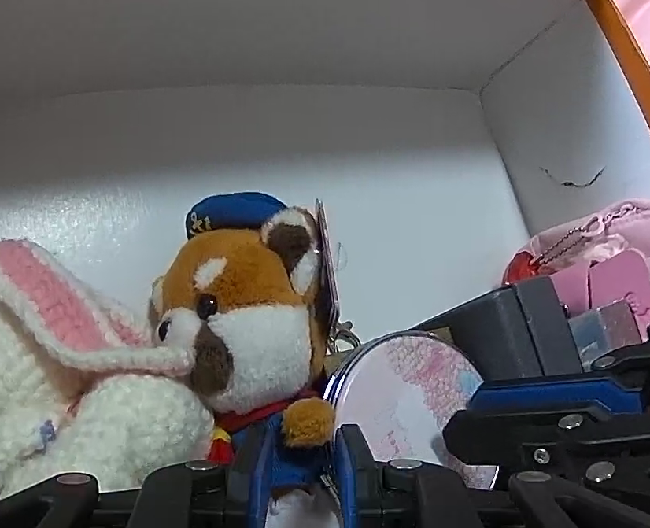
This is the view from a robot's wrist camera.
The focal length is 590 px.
Distance of point (x=519, y=256) from the lens?
(A) 7 centimetres
(B) 14 centimetres
(C) 29 centimetres
(D) 3 centimetres
(C)

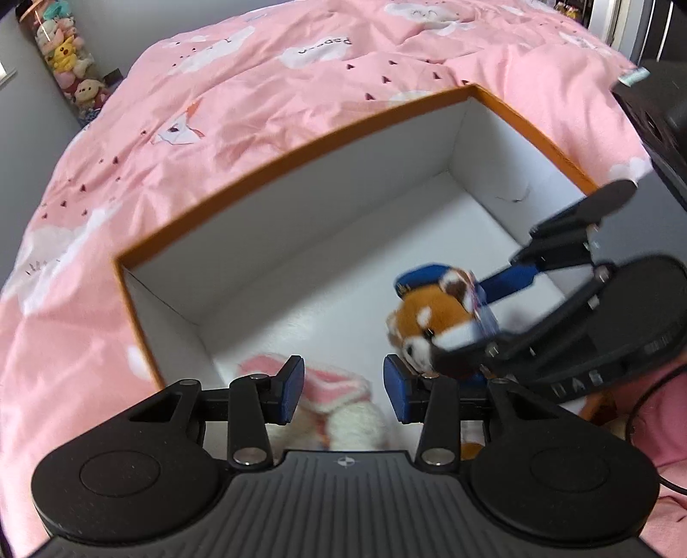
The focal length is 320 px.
Distance of point (x=146, y=411) from the lens?
(A) 7 centimetres
(B) 2 centimetres
(C) 1 centimetre
(D) 3 centimetres
(A)

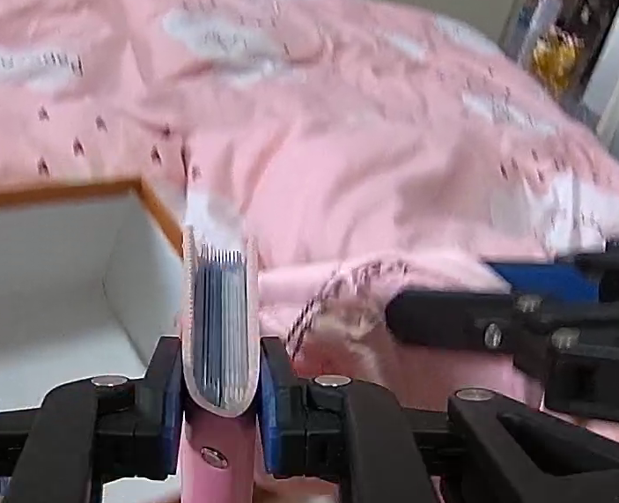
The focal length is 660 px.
Distance of point (x=225, y=423) from the lens?
(A) 24 centimetres
(B) 13 centimetres
(B)

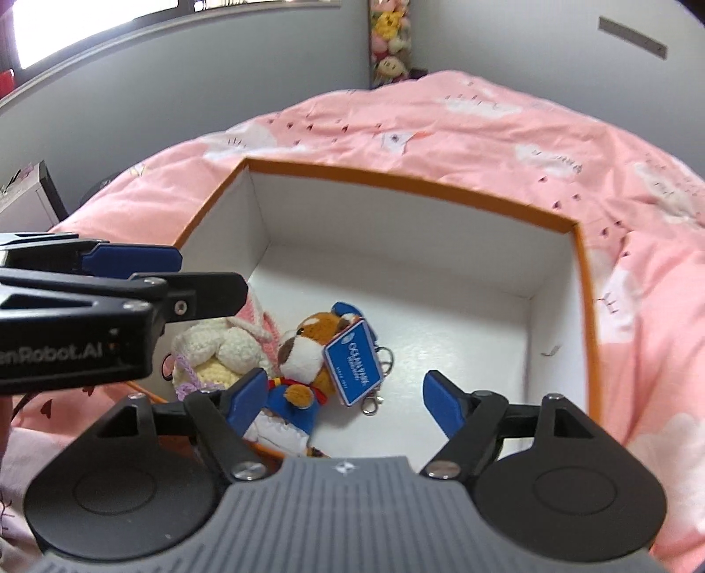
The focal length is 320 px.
Distance of point (x=484, y=236) from the lens?
(A) 26 centimetres
(B) 52 centimetres
(A)

